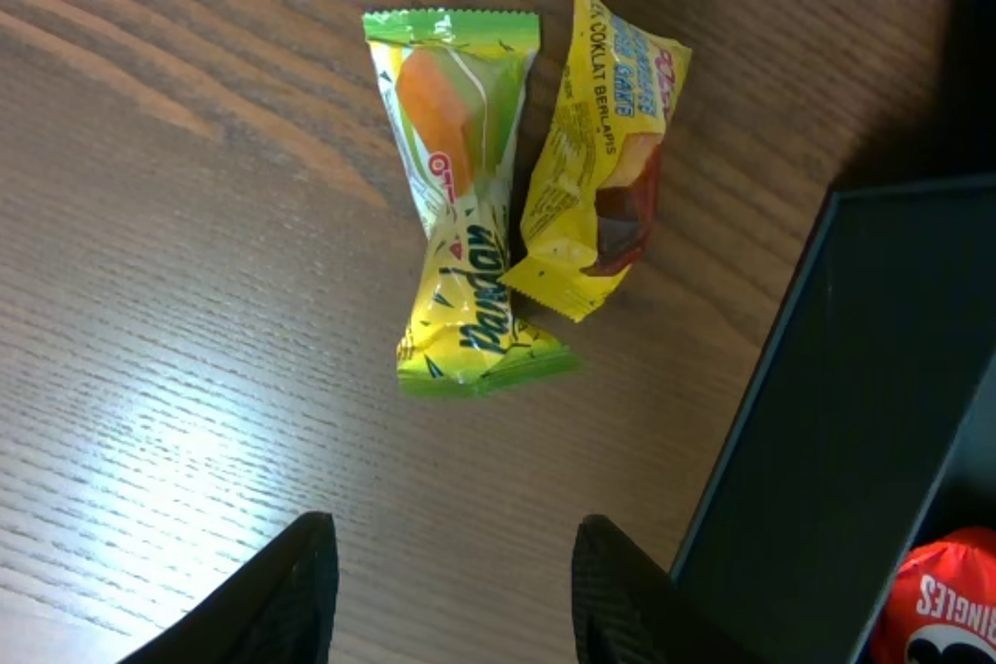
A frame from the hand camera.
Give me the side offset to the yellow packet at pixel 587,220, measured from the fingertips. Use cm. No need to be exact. 4 centimetres to the right.
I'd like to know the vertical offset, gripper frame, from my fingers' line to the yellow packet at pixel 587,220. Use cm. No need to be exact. 2 centimetres up.
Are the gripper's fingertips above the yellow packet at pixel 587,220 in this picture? No.
